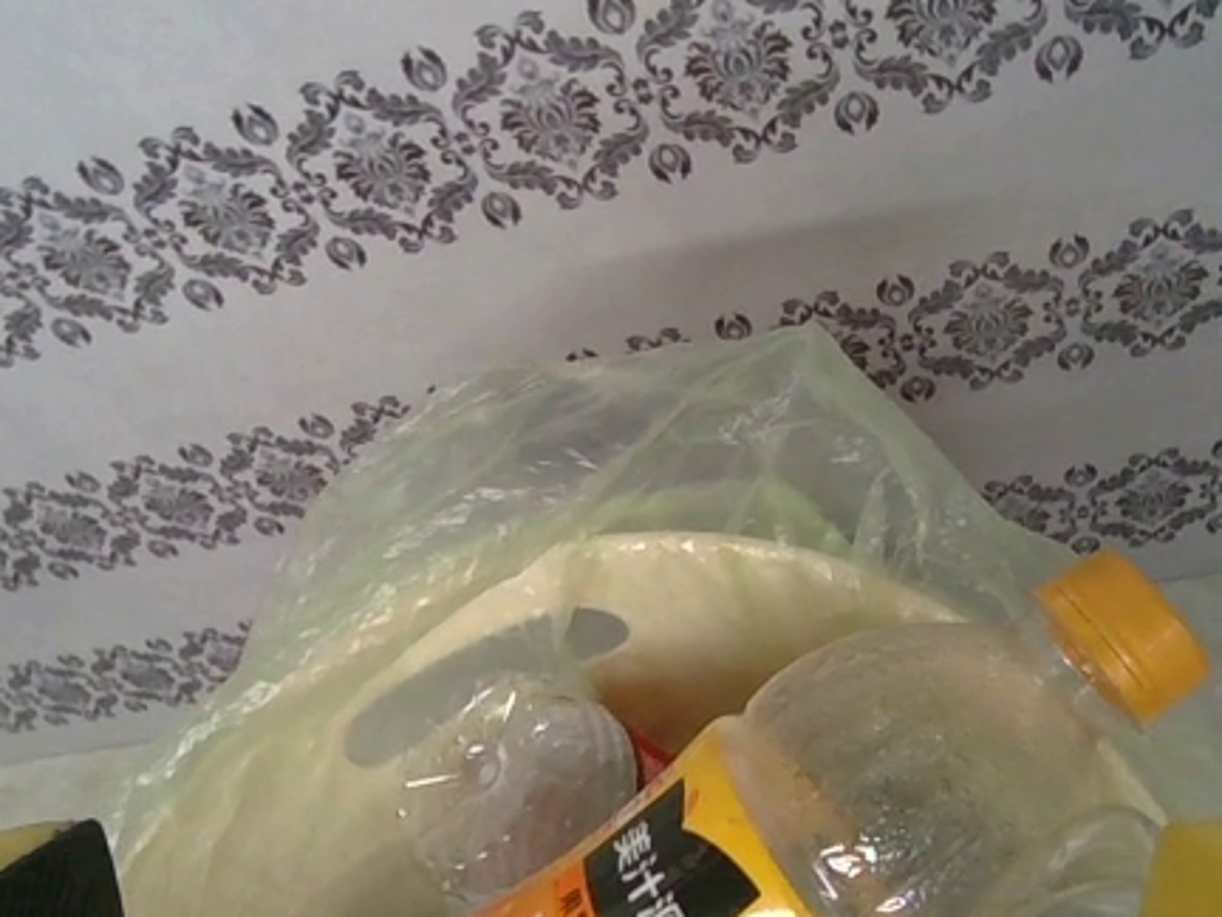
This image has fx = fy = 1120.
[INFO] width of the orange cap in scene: 21 mm
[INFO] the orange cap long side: 31 mm
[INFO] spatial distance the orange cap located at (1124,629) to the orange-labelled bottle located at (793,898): 81 mm
